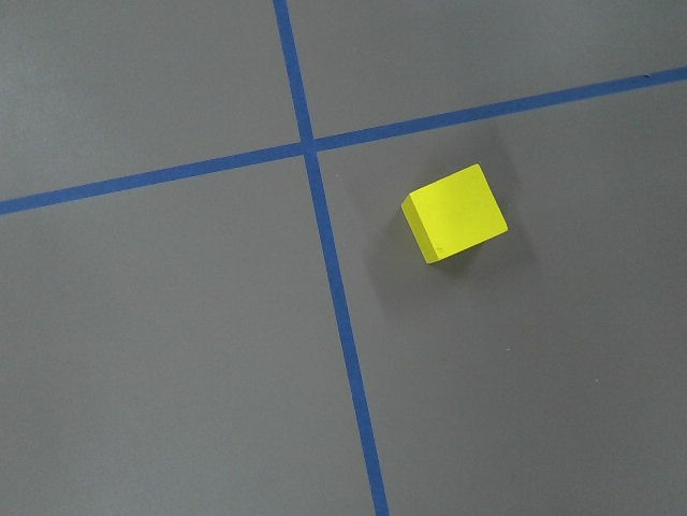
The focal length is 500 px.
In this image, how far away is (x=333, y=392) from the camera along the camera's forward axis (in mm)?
372

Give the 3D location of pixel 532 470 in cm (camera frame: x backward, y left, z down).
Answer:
(-37.1, -14.1, 15.7)

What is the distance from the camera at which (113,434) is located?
14.52 inches

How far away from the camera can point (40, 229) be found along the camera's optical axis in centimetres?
37.4

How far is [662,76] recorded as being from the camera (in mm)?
385

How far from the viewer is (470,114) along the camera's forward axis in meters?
0.38

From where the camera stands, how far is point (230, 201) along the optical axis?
1.236 feet

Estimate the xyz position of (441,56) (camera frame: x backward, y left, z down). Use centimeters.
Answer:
(-38.4, -7.6, -15.7)

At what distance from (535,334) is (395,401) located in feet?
0.38

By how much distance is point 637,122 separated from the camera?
1.258ft

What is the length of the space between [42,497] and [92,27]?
0.36 meters

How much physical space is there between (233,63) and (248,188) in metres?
0.10

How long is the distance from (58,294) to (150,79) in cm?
17.7

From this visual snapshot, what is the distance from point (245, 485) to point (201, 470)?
3.4 centimetres

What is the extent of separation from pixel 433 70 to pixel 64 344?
347 mm

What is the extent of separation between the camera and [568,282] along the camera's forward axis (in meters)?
0.38

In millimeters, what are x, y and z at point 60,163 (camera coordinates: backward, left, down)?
(-376, 214, -73)

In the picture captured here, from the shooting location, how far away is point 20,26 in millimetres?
380
